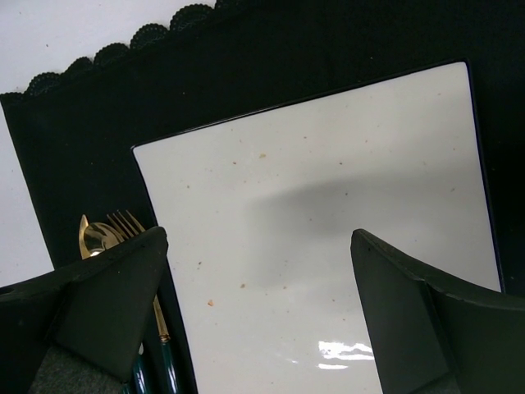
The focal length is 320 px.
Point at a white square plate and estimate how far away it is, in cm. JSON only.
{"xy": [261, 196], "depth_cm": 21.7}
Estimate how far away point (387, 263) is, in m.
0.102
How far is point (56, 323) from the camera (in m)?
0.074
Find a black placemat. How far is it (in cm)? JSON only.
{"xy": [234, 59], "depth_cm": 21.9}
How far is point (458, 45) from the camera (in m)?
0.186
